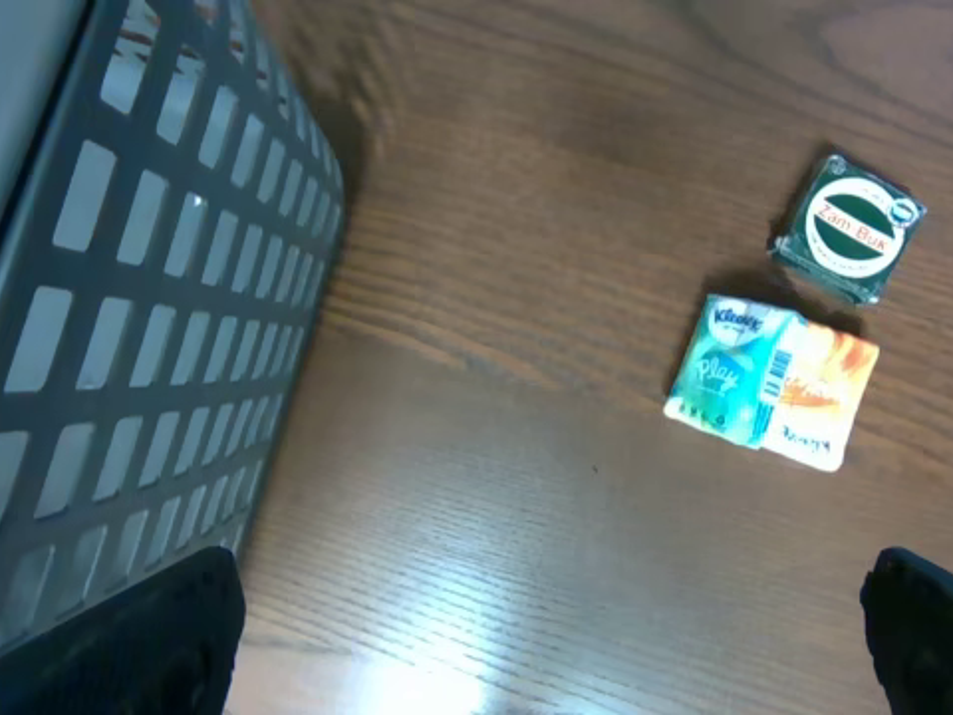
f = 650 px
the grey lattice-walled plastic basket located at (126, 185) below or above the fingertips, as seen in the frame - Above
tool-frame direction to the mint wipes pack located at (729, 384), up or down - Down
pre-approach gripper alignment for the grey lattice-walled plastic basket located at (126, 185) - Left by 4.4 inches; up by 1.5 inches
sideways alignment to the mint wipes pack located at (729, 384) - Right by 3.8 inches
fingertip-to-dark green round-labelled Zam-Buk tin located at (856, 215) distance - 13.2 inches
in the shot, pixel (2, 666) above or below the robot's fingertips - Below
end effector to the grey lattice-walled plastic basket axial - 4.0 inches
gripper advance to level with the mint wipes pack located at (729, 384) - 9.0 inches
